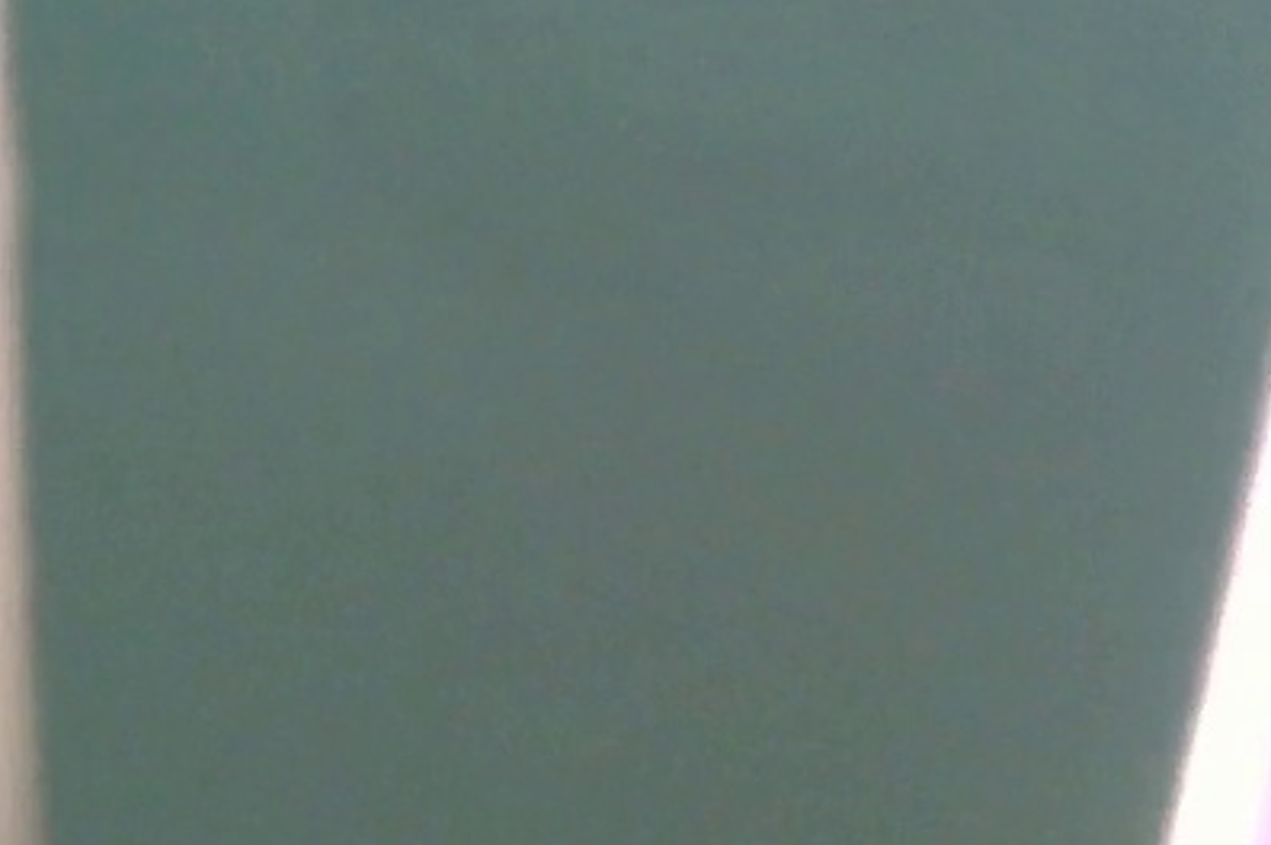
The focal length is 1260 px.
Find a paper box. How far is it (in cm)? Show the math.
Location: (641, 584)
Endpoints: (33, 550), (1227, 550)
Apparent size = 1227 - 33 = 1194 px
True size: about 4.5 cm
Distance = focal length * true size / apparent size = 1260 * 4.5 / 1194 = 4.7 cm
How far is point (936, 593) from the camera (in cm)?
4.8
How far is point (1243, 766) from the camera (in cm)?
42.1
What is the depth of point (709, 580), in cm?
4.8
